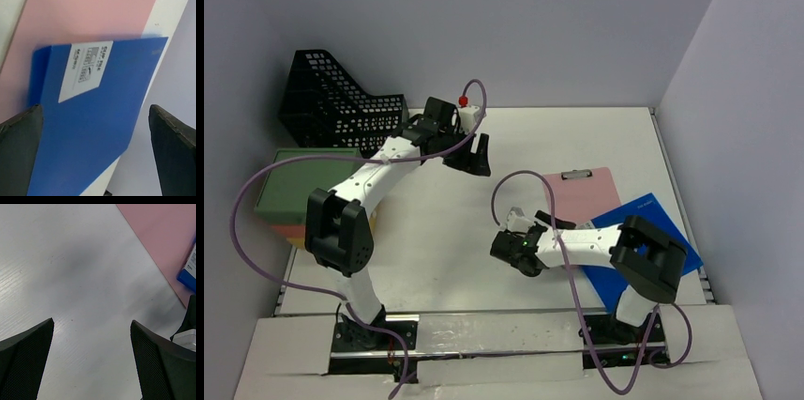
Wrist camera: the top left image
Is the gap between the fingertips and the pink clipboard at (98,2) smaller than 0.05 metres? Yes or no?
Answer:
no
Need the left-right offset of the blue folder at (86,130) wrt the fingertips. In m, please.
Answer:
left by 0.015 metres
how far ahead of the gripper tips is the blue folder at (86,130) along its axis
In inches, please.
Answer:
2.2 inches
